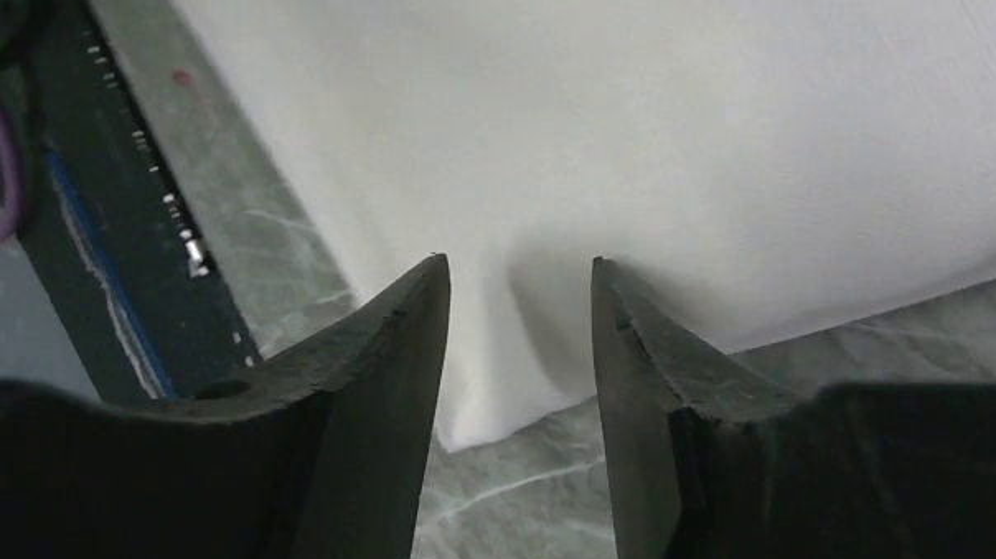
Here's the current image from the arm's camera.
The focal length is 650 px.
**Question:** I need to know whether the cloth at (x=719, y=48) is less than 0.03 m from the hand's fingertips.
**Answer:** no

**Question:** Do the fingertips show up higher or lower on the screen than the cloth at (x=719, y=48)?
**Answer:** lower

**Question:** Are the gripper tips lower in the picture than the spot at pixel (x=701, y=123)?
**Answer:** yes

